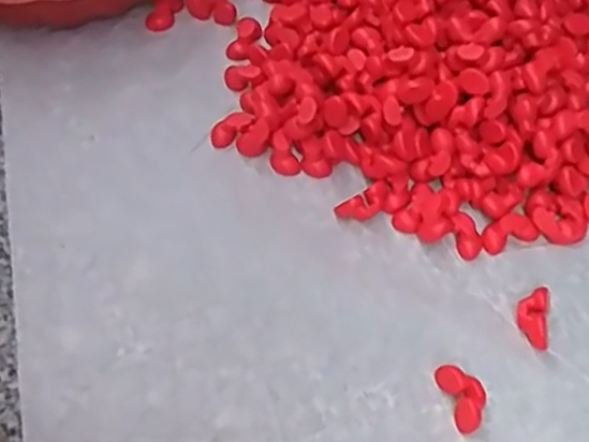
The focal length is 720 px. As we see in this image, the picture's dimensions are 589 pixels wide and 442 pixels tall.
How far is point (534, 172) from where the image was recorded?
380 millimetres

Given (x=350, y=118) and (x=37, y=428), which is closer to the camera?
(x=37, y=428)

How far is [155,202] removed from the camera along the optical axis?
0.390 metres

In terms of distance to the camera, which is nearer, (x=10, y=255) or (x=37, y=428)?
(x=37, y=428)

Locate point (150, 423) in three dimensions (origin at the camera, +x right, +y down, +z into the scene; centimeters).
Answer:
(-6.7, 9.4, 33.5)

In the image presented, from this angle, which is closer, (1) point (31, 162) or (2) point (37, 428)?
(2) point (37, 428)

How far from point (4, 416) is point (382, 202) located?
0.704 ft

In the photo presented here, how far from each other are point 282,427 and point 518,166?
186mm

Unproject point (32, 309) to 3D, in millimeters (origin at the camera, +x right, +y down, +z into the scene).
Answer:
(-131, 44, 359)

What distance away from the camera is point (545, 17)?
406 mm

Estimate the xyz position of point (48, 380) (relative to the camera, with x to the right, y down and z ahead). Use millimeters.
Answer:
(-117, 76, 343)

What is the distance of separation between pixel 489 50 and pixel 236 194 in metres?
0.158

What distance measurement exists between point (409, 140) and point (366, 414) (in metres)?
0.145

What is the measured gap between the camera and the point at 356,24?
41.4 cm

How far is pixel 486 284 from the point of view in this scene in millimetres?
376

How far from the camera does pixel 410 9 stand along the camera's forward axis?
402 mm

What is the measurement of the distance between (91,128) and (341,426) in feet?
0.696

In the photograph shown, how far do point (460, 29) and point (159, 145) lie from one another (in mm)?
179

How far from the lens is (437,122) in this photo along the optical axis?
15.55 inches

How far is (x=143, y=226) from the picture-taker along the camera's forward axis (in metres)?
0.384

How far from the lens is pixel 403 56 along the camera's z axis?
0.390 meters
